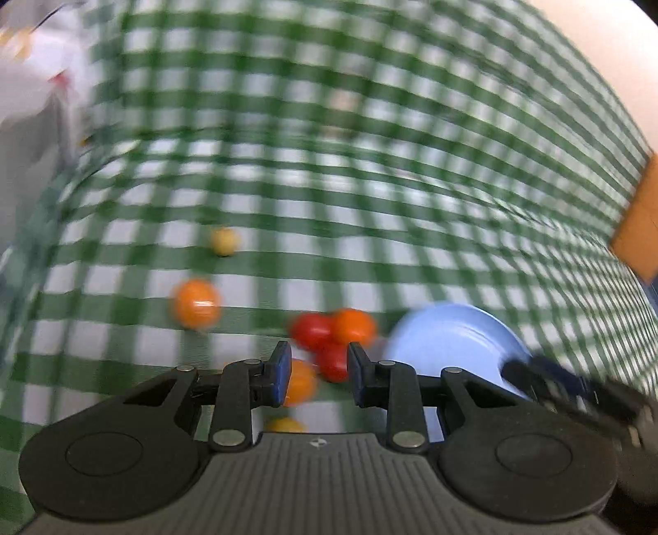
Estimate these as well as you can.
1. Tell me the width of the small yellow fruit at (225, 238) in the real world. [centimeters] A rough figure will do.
I'd estimate 3 centimeters.
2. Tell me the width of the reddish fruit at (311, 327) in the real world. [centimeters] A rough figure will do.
I'd estimate 3 centimeters.
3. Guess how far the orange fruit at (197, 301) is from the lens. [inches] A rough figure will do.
I'd estimate 8 inches.
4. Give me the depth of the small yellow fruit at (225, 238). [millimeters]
271 millimeters, roughly.
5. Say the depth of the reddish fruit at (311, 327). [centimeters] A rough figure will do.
It's 24 centimeters away.
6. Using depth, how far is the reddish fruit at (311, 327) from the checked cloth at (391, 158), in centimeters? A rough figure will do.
My estimate is 36 centimeters.
